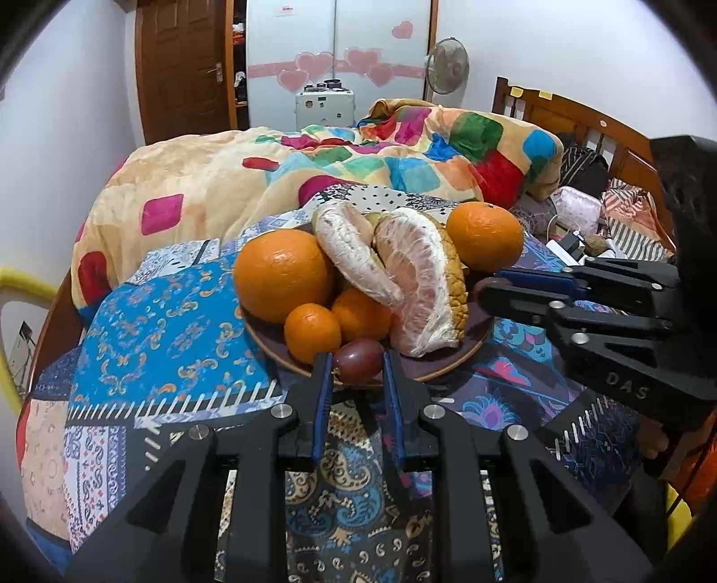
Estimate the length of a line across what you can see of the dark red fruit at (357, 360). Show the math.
True size ≈ 2.3 cm
Endpoints: (354, 386), (361, 338)
Size in the image = sqrt((361 - 354)^2 + (386 - 338)^2) = 49 px
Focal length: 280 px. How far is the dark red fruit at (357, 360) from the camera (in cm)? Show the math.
Depth = focal length * true size / size in the image = 280 * 2.3 / 49 = 13.1 cm
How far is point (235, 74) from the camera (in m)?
1.32
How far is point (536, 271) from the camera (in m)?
0.14
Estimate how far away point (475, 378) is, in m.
0.16
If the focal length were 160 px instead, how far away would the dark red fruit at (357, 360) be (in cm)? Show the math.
Depth = focal length * true size / size in the image = 160 * 2.3 / 49 = 7.5 cm
